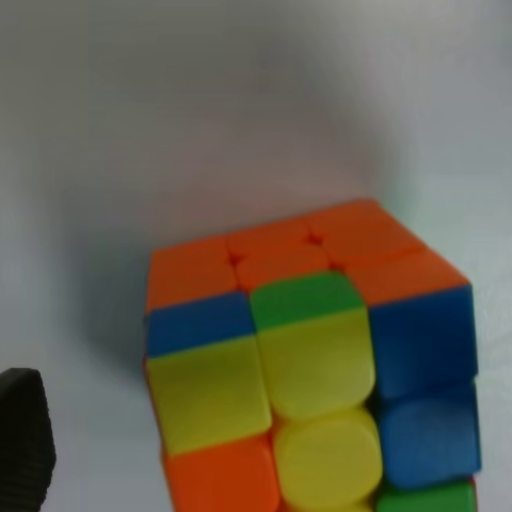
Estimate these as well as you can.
- the puzzle cube at pixel (x=310, y=362) distance (gripper tips): 1.6 cm
